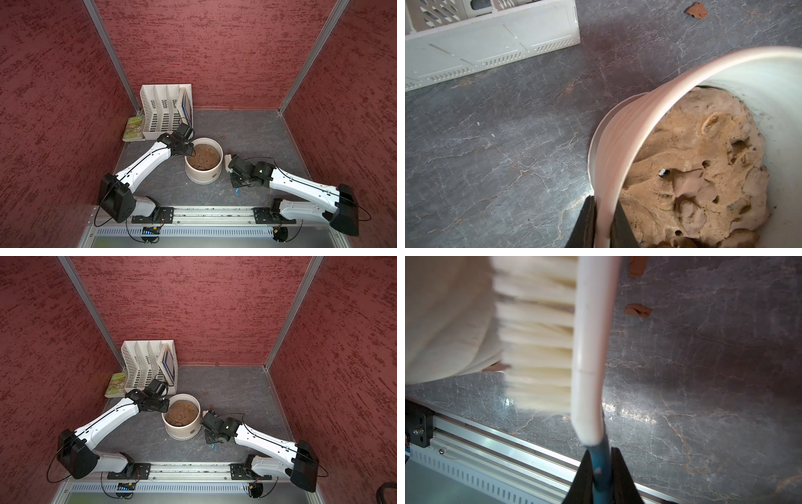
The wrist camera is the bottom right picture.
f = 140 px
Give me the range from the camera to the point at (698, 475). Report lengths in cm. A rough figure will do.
Looks like 18 centimetres.

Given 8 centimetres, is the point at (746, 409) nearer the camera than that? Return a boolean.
false

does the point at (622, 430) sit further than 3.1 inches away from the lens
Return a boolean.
true

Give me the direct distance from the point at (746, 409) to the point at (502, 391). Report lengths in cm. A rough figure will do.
Around 32 centimetres.

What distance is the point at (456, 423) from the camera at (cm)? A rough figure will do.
25 centimetres, roughly.

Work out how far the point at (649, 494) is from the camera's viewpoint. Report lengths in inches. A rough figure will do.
About 8 inches from the camera.

